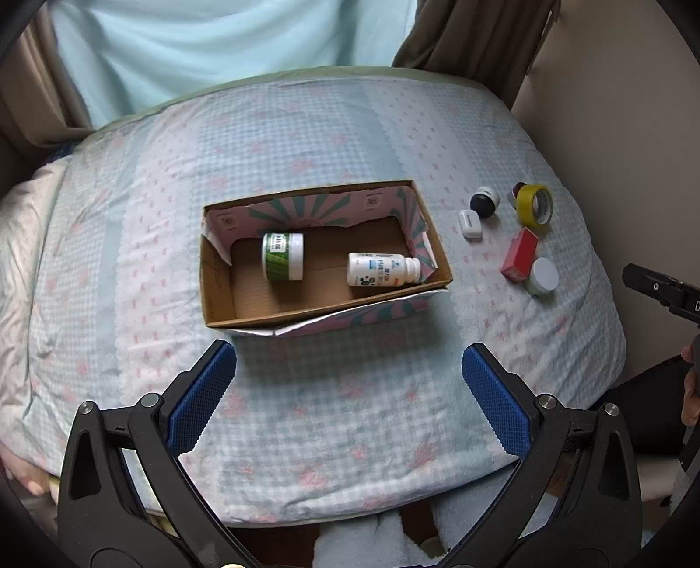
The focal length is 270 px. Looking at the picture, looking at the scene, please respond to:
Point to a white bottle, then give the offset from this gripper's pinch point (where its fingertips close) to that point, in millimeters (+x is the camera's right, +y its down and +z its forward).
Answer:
[382, 270], offset (46, -32, 254)

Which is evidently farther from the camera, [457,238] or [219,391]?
[457,238]

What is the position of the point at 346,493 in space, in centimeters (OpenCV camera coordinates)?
(-0.5, 32.6, 28.8)

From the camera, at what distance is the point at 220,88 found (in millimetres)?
575

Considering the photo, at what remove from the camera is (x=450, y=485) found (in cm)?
29.6

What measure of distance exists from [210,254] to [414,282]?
1.006ft

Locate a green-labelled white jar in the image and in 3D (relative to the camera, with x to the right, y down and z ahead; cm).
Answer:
[282, 256], at (-9.1, -1.6, 35.6)

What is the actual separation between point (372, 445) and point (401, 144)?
1.883 feet

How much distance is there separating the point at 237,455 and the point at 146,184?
22.29 inches

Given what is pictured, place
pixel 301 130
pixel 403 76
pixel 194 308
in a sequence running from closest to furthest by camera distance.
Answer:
pixel 194 308
pixel 301 130
pixel 403 76

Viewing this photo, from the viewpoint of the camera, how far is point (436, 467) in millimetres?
311

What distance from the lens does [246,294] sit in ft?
1.291

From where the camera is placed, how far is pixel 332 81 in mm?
609

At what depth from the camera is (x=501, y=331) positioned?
1.345 ft

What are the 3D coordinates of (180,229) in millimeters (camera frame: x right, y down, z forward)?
(-313, -72, 424)

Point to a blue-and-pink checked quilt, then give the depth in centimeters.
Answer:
[306,130], 53.2 centimeters

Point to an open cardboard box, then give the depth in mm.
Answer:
(218, 288), 337 mm

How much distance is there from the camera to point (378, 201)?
0.415 m

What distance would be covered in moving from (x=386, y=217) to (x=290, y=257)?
0.644 feet

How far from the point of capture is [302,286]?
1.348ft

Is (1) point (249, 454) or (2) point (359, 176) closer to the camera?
(1) point (249, 454)
